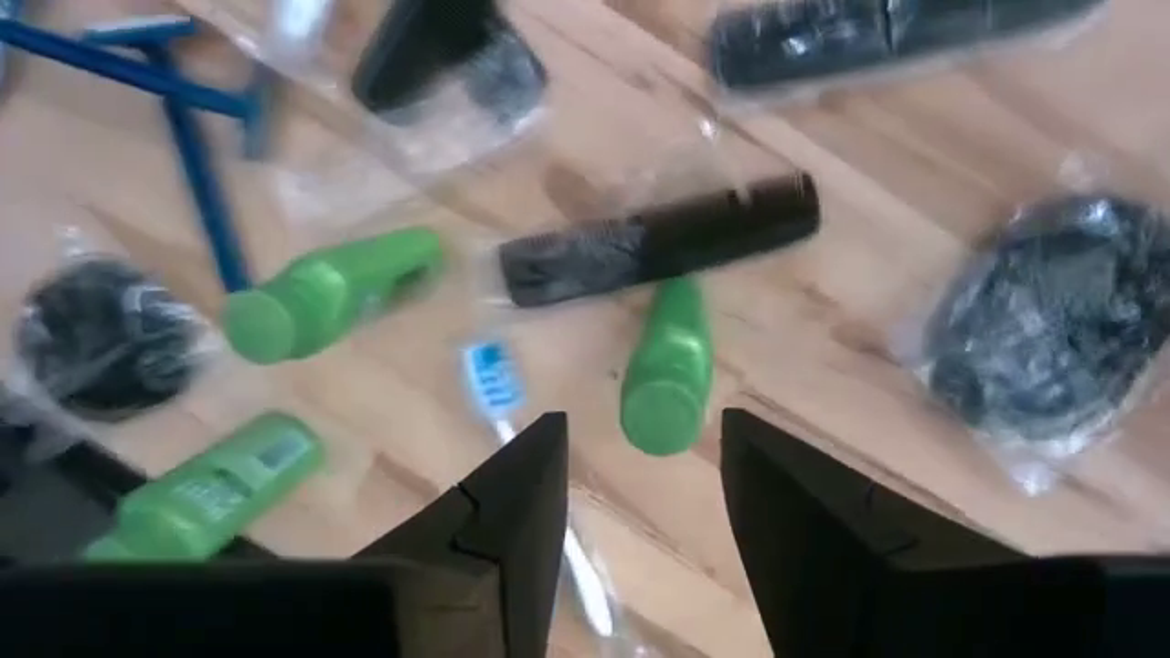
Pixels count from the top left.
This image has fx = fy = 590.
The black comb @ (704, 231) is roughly 3 centimeters across.
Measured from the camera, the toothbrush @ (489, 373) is 26 centimeters away.
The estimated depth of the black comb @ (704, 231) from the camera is 23 centimeters.
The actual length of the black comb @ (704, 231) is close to 13 centimeters.
